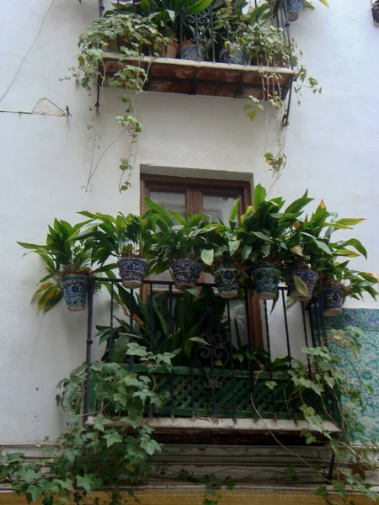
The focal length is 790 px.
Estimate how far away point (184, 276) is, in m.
5.223
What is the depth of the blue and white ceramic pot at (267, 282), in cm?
523.8
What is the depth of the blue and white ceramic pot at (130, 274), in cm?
516.4
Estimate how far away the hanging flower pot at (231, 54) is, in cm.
655.1
